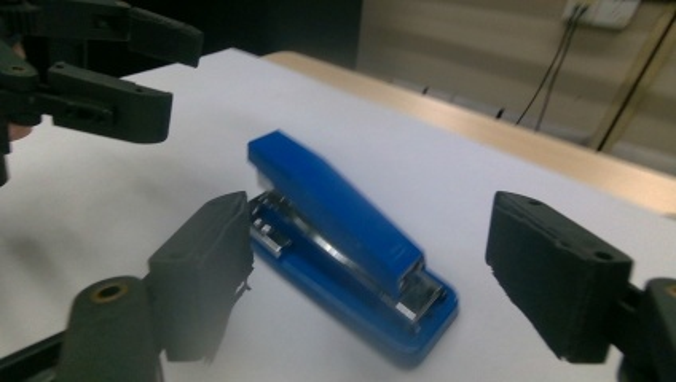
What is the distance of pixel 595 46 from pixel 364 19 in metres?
0.880

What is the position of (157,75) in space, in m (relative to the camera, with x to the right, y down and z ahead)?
(-0.227, -0.145, 0.434)

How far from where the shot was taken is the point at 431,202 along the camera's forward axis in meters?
0.243

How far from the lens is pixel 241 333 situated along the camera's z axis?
0.544 ft

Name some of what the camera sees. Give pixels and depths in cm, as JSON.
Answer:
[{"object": "stapler", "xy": [343, 222], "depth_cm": 16.2}]

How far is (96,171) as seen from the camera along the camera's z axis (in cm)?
27.0

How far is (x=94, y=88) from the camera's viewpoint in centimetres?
12.6

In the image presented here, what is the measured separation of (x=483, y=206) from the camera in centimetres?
24.0

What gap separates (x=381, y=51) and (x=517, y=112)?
2.077 ft

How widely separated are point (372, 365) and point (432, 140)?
0.209 meters

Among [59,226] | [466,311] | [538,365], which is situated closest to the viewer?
[538,365]

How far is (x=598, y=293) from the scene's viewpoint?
0.060m

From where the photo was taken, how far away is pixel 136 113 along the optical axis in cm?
13.2

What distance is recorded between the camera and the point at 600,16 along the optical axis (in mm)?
1018

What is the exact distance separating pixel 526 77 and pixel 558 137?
25.5cm

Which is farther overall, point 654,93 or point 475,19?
point 475,19

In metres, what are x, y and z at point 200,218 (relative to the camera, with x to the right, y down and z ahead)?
(-0.032, 0.007, 0.081)

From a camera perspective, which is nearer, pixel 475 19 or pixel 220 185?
pixel 220 185
